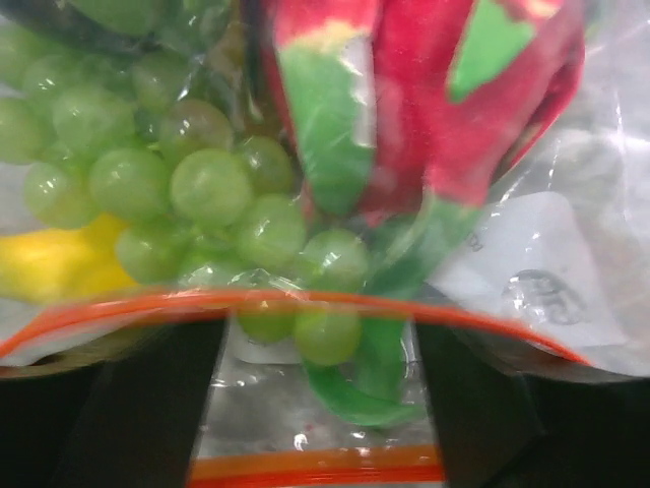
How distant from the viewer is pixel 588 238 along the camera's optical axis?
14.8 cm

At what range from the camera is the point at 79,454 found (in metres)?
0.066

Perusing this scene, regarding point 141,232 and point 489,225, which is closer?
point 141,232

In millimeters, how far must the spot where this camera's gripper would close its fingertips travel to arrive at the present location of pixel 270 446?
64

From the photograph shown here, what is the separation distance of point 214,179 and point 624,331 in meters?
0.149

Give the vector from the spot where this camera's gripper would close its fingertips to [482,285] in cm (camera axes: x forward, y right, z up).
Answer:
(0.2, 6.2, 0.2)

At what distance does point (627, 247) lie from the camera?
14.6cm

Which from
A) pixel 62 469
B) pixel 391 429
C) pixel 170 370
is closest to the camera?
pixel 62 469

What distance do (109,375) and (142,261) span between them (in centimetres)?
3.8

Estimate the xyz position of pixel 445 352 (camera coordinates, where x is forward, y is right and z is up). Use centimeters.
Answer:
(10.8, 3.0, -3.0)

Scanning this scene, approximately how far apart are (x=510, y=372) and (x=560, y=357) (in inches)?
0.77

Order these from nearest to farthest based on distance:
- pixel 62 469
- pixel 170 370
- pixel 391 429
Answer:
1. pixel 62 469
2. pixel 170 370
3. pixel 391 429

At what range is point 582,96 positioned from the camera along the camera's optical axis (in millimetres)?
155

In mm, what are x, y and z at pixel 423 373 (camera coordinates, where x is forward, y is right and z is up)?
(135, 30, -45)

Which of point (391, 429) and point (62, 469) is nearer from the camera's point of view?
point (62, 469)

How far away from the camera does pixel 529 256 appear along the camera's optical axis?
5.91 inches

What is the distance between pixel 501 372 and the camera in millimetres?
71

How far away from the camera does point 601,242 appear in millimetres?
147

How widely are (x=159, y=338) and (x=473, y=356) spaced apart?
72 mm

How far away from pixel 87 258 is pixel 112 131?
3.6cm

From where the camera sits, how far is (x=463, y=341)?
92 millimetres

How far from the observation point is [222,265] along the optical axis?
0.107m

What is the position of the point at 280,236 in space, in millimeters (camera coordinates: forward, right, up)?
(104, -14, 1)

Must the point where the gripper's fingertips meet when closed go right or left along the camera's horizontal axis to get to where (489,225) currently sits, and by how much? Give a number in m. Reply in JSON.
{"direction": "right", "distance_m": 0.065}

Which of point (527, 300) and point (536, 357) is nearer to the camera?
point (536, 357)

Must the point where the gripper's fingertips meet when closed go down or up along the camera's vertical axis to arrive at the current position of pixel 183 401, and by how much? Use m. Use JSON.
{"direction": "down", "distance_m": 0.025}

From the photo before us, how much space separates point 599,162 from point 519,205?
35 mm
